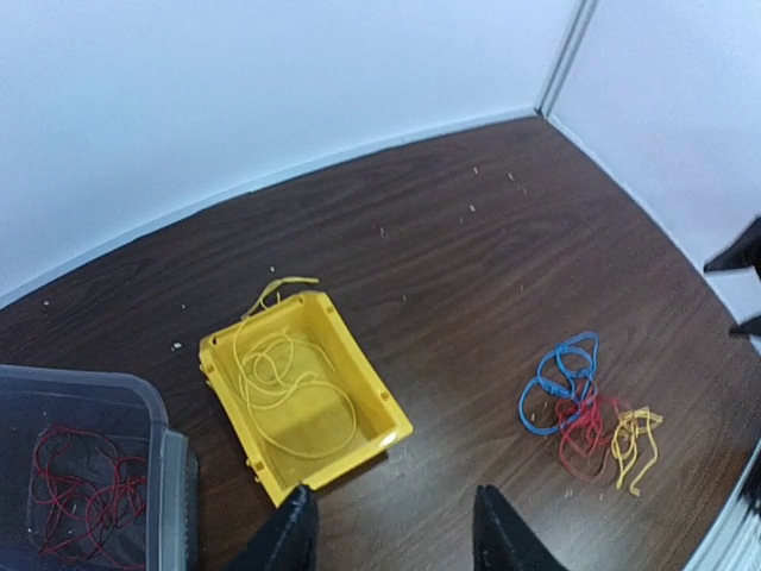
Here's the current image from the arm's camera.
How far must the jaws travel forward to reach the level of the small yellow bin at [310, 409] in millimeters?

226 millimetres

How far is it from the fingertips to the grey bin at [114, 405] in millimeters?

260 millimetres

Looking at the image, how far left or right of the fingertips is the small yellow bin at [310, 409] in millimeters?

79 millimetres to the left

